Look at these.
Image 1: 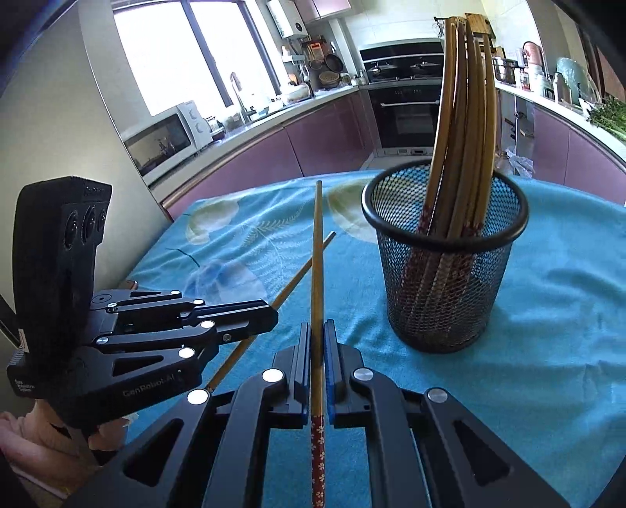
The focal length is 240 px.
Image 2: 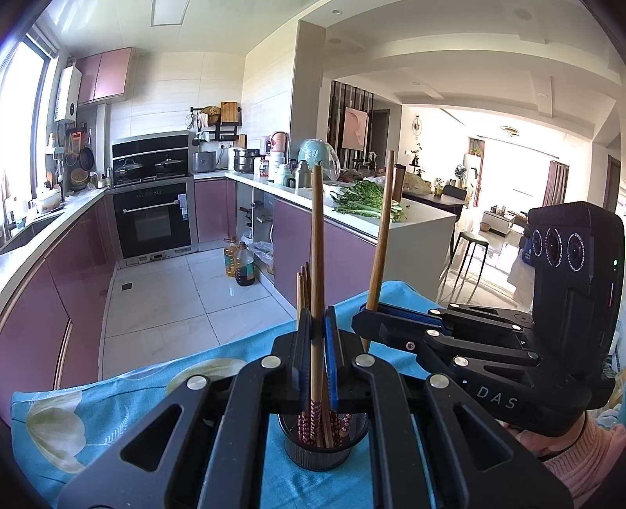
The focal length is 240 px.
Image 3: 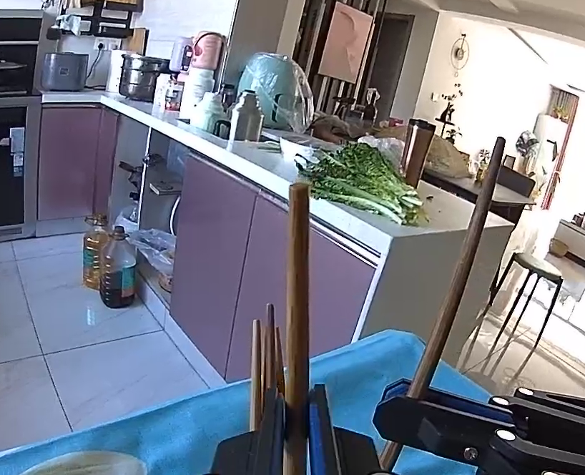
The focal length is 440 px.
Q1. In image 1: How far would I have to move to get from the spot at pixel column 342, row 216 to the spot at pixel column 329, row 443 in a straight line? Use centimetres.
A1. Roughly 23.5 centimetres.

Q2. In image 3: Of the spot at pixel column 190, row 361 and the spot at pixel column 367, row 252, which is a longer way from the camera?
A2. The spot at pixel column 190, row 361.

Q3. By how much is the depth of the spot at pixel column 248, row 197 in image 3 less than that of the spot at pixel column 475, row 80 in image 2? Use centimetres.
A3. 91.2 centimetres.

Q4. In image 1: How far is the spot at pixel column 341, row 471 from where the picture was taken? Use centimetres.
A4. Roughly 10.1 centimetres.

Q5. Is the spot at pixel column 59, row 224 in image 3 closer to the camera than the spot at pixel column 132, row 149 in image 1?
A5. No.

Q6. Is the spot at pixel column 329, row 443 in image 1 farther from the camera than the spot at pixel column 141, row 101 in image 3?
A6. No.

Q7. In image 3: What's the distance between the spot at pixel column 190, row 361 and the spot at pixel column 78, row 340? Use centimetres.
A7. Roughly 44.2 centimetres.

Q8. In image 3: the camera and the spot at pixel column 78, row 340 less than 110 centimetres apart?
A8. No.

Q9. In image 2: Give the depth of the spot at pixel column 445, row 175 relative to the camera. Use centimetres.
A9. Roughly 483.6 centimetres.

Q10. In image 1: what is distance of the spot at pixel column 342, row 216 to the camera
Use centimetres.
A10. Roughly 27.9 centimetres.

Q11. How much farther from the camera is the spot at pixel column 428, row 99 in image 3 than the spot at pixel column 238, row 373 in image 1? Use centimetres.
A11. 423.4 centimetres.

